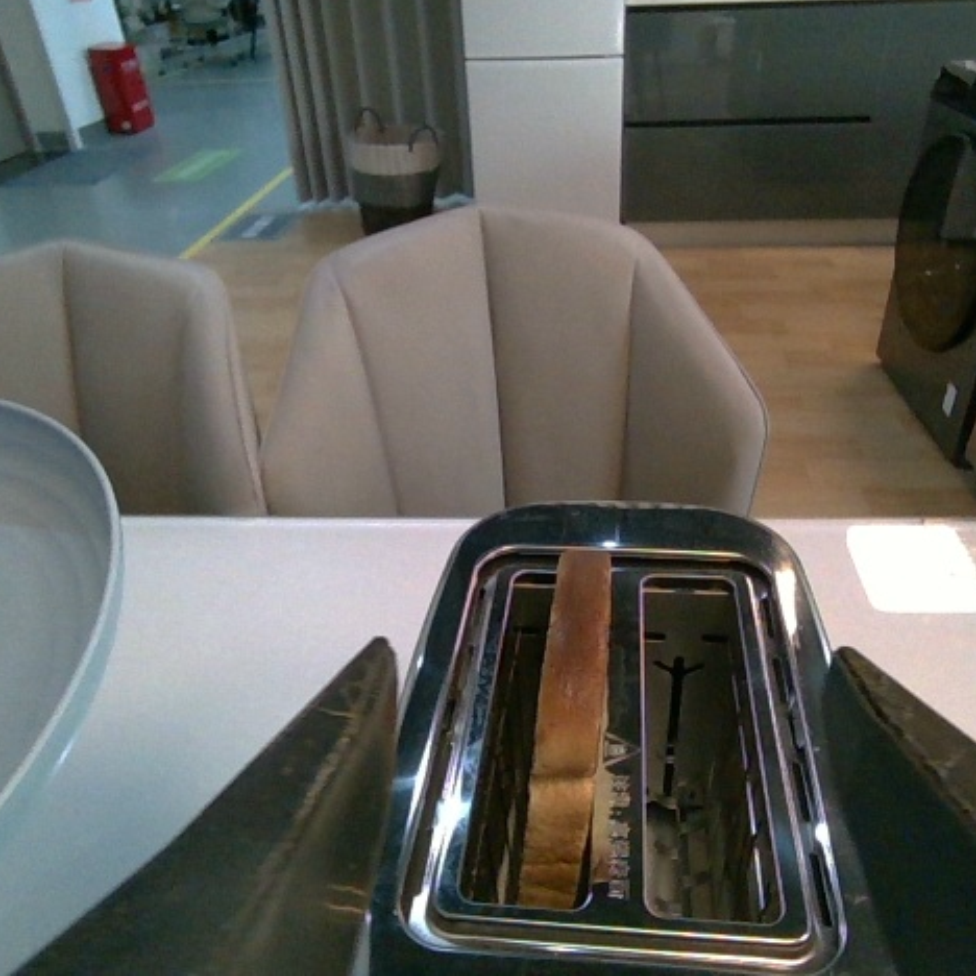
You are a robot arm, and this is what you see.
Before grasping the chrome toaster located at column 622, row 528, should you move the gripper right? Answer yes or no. Yes.
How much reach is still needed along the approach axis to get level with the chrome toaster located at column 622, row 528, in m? About 0.228 m.
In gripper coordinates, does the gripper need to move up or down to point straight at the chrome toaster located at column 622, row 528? Down.
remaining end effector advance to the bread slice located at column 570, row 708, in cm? About 10.1 cm.
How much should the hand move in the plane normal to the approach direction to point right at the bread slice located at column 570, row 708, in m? Right 0.001 m, down 0.108 m.
